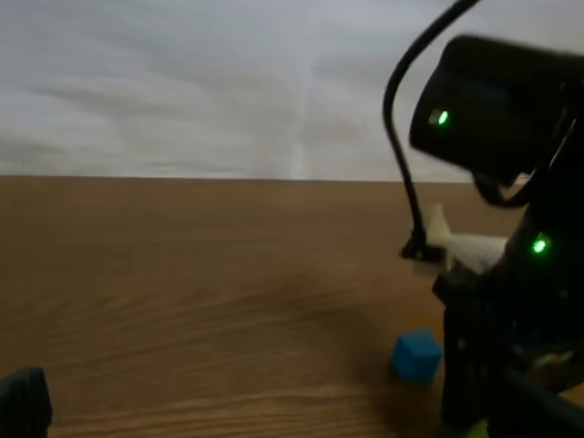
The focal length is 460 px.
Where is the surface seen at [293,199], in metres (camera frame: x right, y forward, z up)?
(0.001, 0.635, 0.027)

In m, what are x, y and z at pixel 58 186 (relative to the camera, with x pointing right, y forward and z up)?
(-0.292, 0.553, 0.041)

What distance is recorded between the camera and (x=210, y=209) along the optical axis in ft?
1.860

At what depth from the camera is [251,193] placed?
0.632 m

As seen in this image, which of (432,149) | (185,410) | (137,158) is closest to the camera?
(432,149)

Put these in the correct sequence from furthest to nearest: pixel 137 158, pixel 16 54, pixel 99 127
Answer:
1. pixel 137 158
2. pixel 99 127
3. pixel 16 54

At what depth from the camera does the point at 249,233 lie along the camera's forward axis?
532mm

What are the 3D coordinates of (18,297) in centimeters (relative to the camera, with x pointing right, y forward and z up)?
(-23.0, 36.7, -6.6)

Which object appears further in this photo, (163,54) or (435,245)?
(163,54)

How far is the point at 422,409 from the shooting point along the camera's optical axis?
0.341m

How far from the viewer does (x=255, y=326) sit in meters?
0.390

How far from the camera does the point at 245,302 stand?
1.365 feet

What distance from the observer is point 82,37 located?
20.28 inches

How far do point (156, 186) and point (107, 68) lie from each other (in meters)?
0.157

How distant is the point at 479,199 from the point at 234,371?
0.560 meters

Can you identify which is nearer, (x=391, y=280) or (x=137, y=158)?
(x=391, y=280)

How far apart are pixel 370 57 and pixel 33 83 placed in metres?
0.436

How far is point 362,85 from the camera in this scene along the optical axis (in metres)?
0.661

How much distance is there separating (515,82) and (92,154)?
20.12 inches

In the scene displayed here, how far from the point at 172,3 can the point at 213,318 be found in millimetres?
375

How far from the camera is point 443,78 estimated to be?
252 millimetres

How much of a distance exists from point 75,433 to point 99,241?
0.230 m
